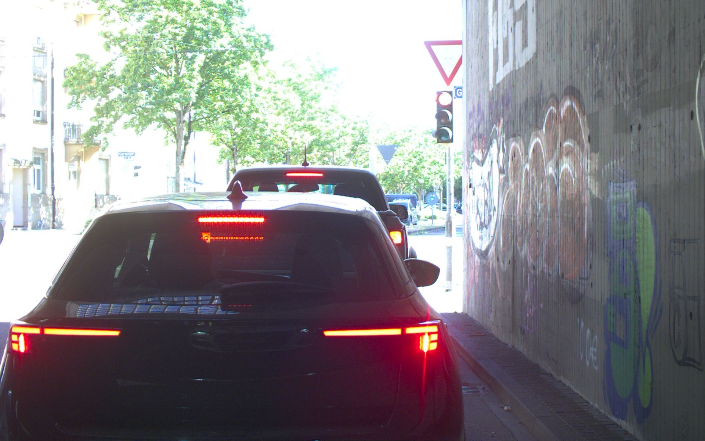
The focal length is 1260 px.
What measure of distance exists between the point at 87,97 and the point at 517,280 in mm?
45366

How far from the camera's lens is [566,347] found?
9.83 meters

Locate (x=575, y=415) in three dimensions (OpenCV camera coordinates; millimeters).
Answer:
(1493, 1317, 8355)

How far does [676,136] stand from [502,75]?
22.3 ft

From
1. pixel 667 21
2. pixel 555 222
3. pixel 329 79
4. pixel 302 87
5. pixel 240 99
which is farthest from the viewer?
pixel 329 79

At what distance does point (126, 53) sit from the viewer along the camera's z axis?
2375 inches

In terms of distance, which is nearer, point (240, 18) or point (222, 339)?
point (222, 339)

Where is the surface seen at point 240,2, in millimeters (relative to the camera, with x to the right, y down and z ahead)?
(-4783, -9233, 54919)

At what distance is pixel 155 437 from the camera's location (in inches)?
167

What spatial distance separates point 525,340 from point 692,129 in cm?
568

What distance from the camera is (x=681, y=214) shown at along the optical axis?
659cm

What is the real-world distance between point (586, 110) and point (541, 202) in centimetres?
213

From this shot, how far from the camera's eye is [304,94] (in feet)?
220

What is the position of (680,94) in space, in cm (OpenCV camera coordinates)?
(175, -64, 666)

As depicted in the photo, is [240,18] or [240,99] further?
[240,99]

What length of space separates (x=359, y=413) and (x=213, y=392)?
0.50m

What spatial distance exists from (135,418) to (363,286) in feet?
3.13

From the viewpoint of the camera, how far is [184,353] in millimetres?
4286

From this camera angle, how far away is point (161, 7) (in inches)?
2133

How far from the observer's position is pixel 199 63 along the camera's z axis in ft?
177

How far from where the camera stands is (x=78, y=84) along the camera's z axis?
184 ft

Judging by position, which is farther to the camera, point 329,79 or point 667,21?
point 329,79

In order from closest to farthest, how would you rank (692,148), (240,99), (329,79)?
1. (692,148)
2. (240,99)
3. (329,79)
